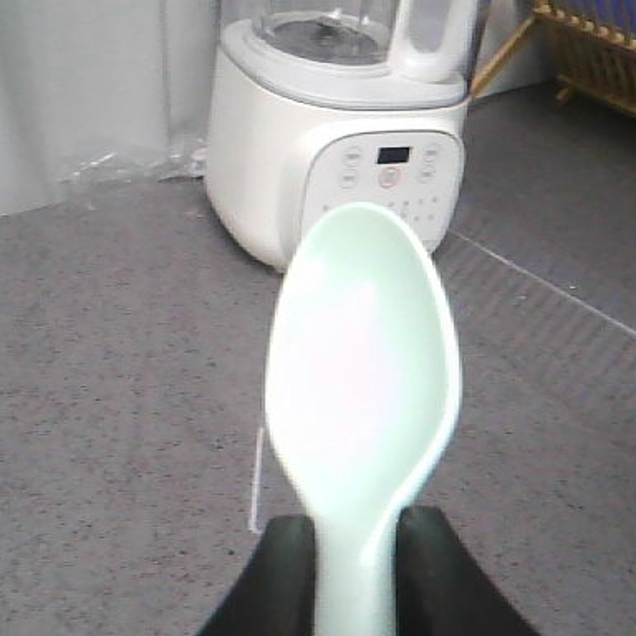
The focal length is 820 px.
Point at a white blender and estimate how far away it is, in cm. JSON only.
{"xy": [342, 95], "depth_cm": 63.0}
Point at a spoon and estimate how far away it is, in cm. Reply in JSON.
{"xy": [363, 368], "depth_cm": 16.8}
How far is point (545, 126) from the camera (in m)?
1.139
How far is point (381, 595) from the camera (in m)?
0.115
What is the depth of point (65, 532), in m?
0.467
